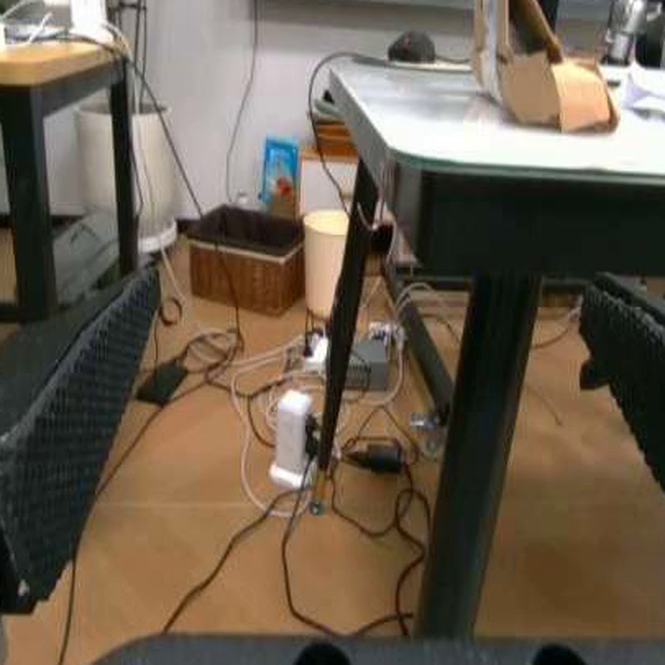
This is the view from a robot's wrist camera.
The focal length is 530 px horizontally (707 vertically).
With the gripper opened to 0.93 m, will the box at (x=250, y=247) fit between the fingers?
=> yes
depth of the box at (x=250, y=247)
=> 1.983 m
